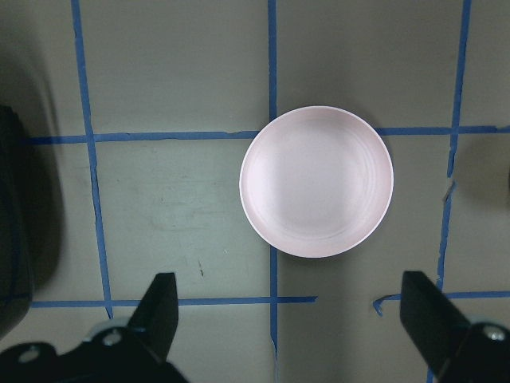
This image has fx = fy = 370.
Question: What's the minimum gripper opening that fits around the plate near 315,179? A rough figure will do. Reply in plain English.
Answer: From the image, the width of the plate near 315,179 is estimated at 0.19 m.

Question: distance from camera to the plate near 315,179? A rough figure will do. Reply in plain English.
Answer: The plate near 315,179 is at a depth of 0.49 m.

